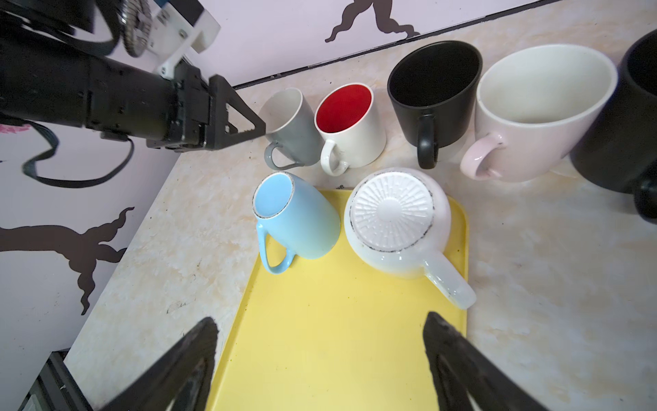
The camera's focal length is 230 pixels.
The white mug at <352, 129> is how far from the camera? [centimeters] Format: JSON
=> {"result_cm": 28.5}
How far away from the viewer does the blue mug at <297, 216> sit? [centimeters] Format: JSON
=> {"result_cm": 25.1}
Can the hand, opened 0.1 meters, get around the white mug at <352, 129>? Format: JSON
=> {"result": true}
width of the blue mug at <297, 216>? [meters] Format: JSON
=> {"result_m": 0.090}
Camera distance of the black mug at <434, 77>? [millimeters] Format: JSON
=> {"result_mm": 273}
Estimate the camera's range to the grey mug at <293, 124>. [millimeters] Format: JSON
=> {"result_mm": 317}
